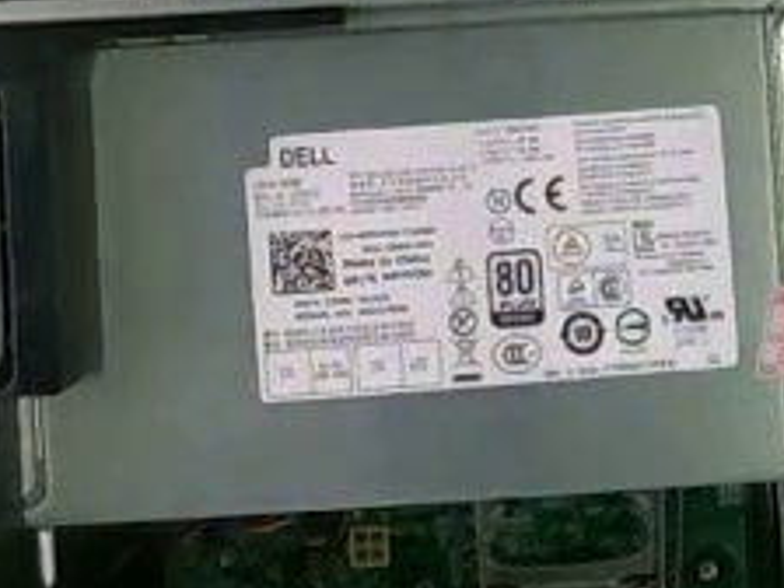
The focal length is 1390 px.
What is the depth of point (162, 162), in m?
0.220
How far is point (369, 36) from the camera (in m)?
0.222
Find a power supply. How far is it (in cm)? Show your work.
Pixel: (446, 267)
Opposite edges: (401, 27), (431, 498)
Apparent size = √((431 - 401)² + (498 - 27)²) = 472 px
Actual size ≈ 7.5 cm
Depth = focal length · actual size / apparent size = 1390 · 7.5 / 472 = 22.1 cm
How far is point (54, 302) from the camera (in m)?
0.211
